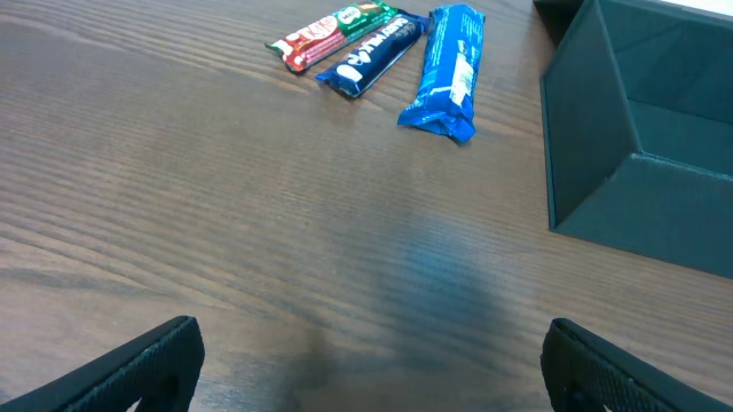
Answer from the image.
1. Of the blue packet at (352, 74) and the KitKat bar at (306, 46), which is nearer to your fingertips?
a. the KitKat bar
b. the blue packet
b
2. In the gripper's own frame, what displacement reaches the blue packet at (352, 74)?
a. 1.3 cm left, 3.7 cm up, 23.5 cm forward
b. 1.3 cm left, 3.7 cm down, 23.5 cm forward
a
